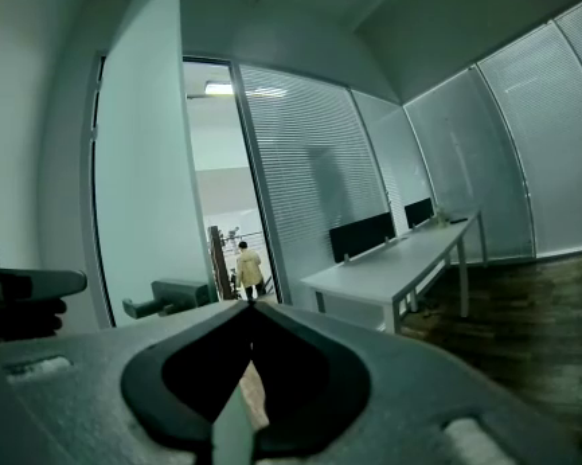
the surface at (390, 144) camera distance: 1.97 meters.
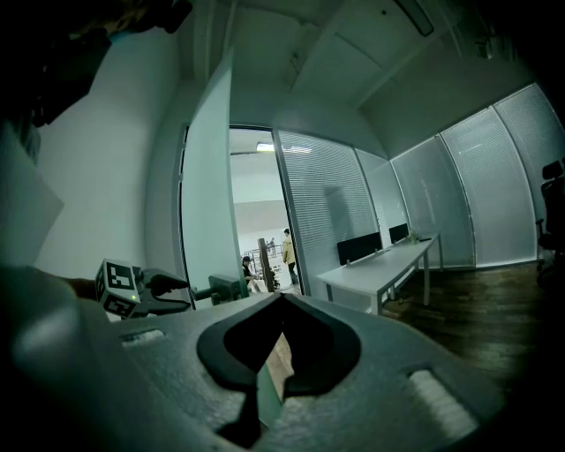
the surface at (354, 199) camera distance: 1.47 meters.
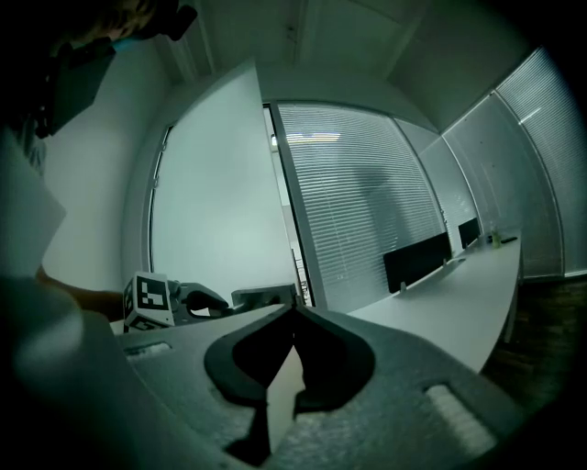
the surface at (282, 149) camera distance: 0.75 meters.
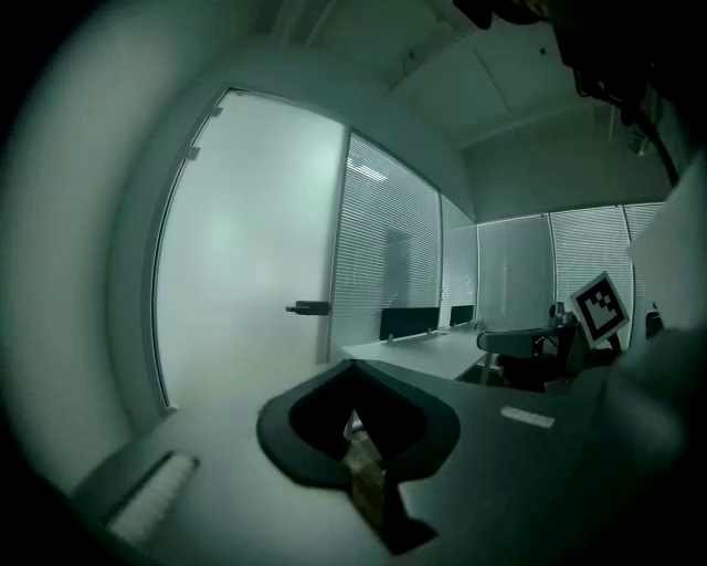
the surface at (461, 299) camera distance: 1.88 meters.
